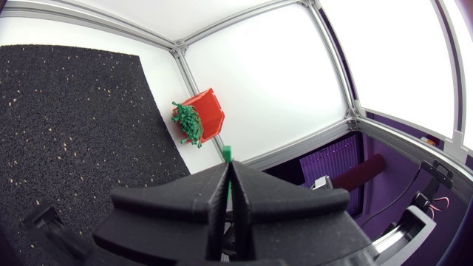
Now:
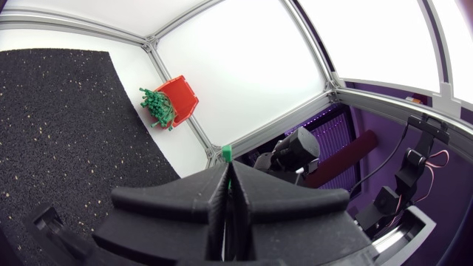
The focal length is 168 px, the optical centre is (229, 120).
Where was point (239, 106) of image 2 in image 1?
[263, 124]
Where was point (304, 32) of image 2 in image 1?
[333, 57]
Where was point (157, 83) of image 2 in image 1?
[183, 92]
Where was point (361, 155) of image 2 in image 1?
[367, 178]
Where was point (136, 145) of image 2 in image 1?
[164, 162]
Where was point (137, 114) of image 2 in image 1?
[166, 127]
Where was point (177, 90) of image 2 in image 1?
[204, 103]
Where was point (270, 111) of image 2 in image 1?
[291, 132]
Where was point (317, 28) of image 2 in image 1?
[347, 56]
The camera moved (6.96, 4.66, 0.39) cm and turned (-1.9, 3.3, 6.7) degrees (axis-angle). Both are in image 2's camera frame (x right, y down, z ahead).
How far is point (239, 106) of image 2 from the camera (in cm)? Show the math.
Match in image 1: (263, 124)
Lens distortion: small
With the camera's turn undone = (263, 124) rotated by (1.9, -3.3, -6.7) degrees = (253, 115)
Parallax in x = 253 − 239 = 14 px
Pixels from centre = 253 − 229 = 24 px
Depth = (focal length × move right − pixels from centre × move ahead) / parallax = (168 × 6.96 − 24 × 0.39) / 14 = (1169.28 − 9.36) / 14 = 1159.92 / 14 = 82.9 cm
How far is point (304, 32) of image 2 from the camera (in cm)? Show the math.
Match in image 1: (333, 57)
Lens distortion: too large to triangulate
Depth ≈ 71.2 cm
